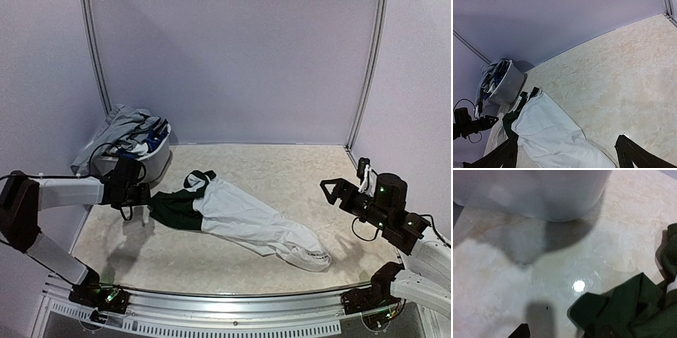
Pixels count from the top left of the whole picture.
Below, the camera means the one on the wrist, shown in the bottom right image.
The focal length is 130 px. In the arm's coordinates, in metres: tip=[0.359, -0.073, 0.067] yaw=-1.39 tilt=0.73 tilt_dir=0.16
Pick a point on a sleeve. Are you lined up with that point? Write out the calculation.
Sleeve: pixel (636, 315)
Where the gripper would land if lowered vertically: (563, 320)
Error right in the image ≈ 0.078 m
Error up in the image ≈ 0.004 m
Image right, in the arm's axes = (cos(yaw), sin(yaw)) = (cos(-1.39), sin(-1.39)) = (0.180, -0.984)
Image up, in the arm's axes = (-sin(yaw), cos(yaw)) = (0.984, 0.180)
Move = error right · image right + error up · image up = 0.078 · (0.180, -0.984) + 0.004 · (0.984, 0.180) = (0.018, -0.076) m
Goal = tip + move = (0.359, -0.073) + (0.018, -0.076) = (0.377, -0.149) m
Length of the move = √(0.018² + (-0.076)²) = 0.078 m
Lined up (within 0.02 m)? 0.078 ≥ 0.02, so no
